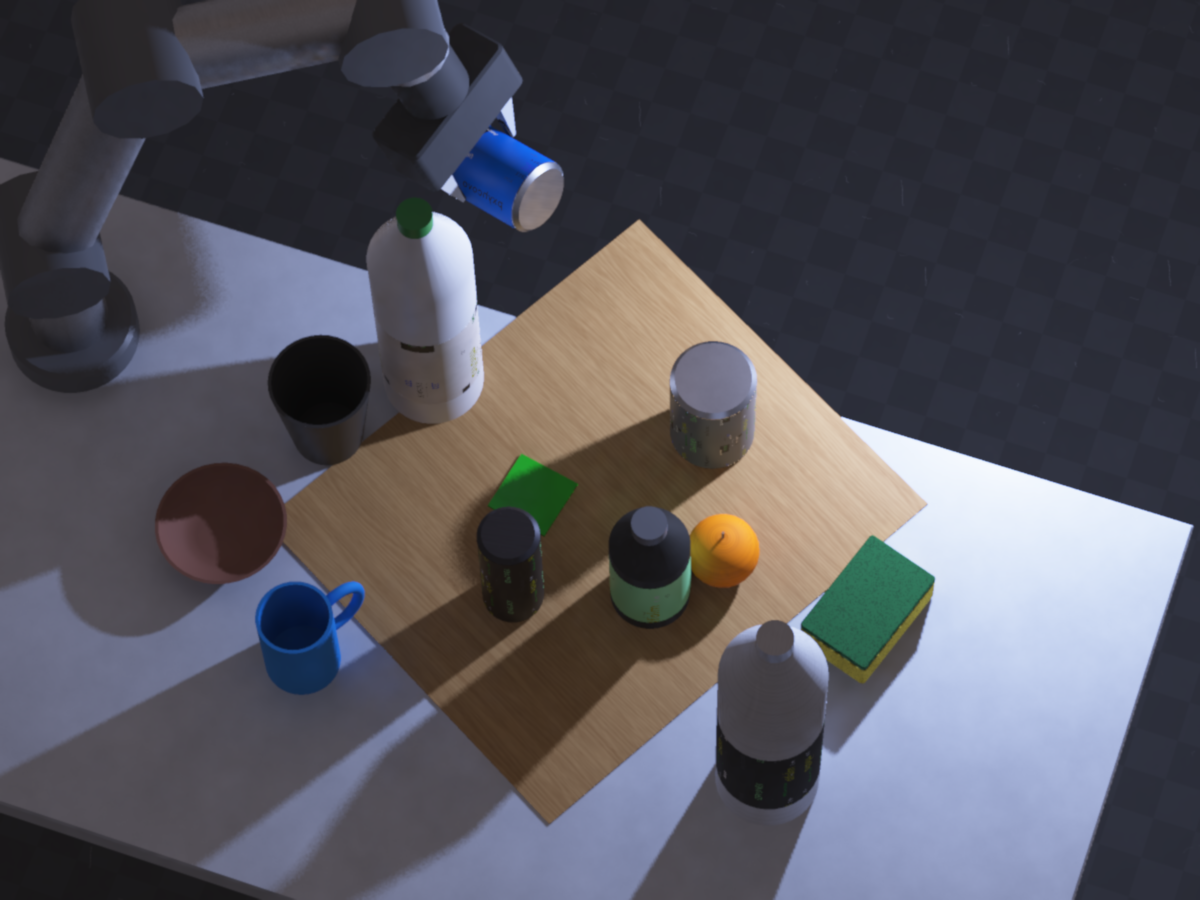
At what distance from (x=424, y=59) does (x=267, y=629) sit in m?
0.519

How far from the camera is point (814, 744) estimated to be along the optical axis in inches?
137.78

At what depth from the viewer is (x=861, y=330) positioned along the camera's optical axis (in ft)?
14.767

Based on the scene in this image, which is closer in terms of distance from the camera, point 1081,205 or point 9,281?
point 9,281

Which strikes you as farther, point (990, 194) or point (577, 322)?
point (990, 194)

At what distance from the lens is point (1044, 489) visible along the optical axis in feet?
12.305

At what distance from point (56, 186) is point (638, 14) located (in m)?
1.246

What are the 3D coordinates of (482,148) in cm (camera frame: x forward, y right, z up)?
(370.1, -10.1, 25.8)

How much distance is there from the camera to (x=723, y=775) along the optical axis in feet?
11.740

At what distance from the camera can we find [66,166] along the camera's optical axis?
11.540ft

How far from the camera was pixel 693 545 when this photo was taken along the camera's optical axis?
3.680 meters

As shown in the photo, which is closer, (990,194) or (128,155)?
(128,155)

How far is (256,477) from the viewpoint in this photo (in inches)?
147.16

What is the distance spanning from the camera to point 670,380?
368.0cm

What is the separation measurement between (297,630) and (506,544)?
22.7 centimetres

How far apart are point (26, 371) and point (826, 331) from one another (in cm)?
102.5

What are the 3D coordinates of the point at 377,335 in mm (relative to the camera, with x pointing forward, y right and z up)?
(3694, -190, 98)
